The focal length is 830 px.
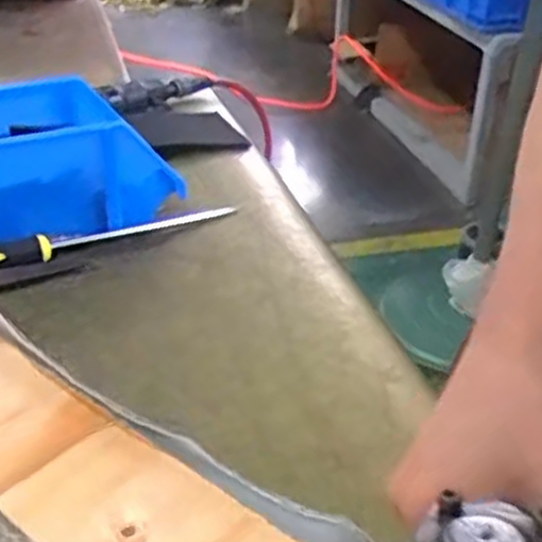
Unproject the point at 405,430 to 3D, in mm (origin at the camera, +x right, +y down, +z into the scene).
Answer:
(94, 112, 578)

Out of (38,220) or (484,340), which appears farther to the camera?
(38,220)

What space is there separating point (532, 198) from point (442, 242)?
79.80 inches

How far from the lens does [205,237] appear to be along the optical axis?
0.801m

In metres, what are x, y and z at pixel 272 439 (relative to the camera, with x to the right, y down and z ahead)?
(0.001, 0.117, 0.569)

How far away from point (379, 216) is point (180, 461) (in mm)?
2037

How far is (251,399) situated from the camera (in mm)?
606

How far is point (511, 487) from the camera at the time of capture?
0.301m

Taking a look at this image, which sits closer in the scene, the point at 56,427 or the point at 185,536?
the point at 185,536

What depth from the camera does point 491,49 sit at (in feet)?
7.689

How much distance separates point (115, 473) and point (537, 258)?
10.75 inches

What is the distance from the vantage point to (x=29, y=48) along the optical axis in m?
2.772

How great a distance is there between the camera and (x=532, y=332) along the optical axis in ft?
1.096

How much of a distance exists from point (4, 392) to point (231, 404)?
0.159m

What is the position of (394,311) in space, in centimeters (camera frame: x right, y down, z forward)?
(30.3, 10.1, 204.0)

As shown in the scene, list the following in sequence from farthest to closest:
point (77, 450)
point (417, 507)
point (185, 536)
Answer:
point (77, 450), point (185, 536), point (417, 507)

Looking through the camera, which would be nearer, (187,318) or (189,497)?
(189,497)

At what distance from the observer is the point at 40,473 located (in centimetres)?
48.5

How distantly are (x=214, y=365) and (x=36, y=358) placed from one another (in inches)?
5.55

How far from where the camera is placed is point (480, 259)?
1928mm

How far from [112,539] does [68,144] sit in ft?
1.318

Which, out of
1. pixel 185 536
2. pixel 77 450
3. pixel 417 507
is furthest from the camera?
pixel 77 450

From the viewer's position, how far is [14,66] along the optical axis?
2.563 m
